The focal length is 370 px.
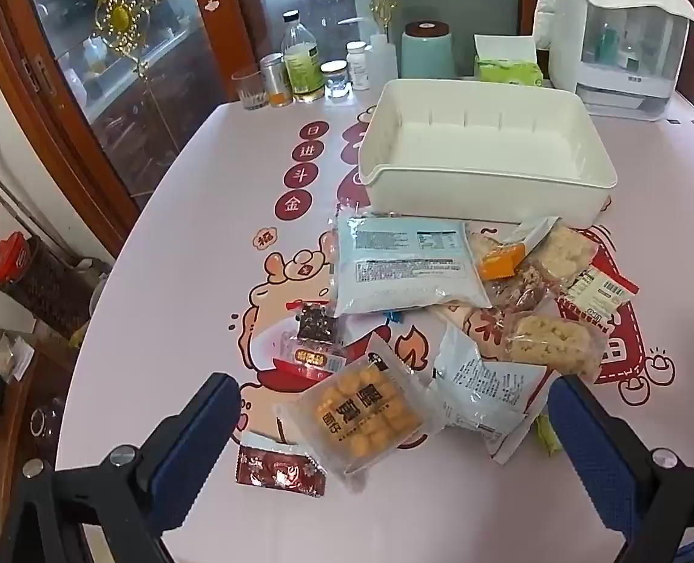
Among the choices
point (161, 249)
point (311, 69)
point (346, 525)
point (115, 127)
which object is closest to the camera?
point (346, 525)

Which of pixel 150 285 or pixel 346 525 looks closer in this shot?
pixel 346 525

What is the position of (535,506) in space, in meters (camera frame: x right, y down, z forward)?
(0.155, 0.196, 0.247)

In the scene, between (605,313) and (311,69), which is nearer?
(605,313)

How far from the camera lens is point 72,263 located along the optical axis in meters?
1.29

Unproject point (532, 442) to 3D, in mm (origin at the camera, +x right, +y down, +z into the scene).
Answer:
(162, 147, 282)

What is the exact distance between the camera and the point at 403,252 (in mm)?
370

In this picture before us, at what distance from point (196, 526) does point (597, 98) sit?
0.88 metres

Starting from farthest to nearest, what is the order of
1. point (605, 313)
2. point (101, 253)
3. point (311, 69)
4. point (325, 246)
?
point (101, 253) → point (311, 69) → point (325, 246) → point (605, 313)

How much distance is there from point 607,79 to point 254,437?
753 mm

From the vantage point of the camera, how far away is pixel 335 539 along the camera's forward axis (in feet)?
0.88

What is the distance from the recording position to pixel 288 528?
279 mm

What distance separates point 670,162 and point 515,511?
0.63 metres

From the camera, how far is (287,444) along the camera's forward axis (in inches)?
12.88

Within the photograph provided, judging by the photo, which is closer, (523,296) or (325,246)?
(523,296)

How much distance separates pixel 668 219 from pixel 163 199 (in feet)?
2.71

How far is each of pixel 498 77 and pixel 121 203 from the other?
124.3 cm

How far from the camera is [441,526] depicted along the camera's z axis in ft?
0.85

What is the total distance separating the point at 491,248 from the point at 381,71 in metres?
0.46

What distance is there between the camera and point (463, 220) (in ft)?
1.47

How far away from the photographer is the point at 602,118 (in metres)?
0.54

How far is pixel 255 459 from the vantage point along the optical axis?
310mm

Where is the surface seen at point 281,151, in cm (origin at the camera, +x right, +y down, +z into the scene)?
(-11.7, -22.5, 61.6)
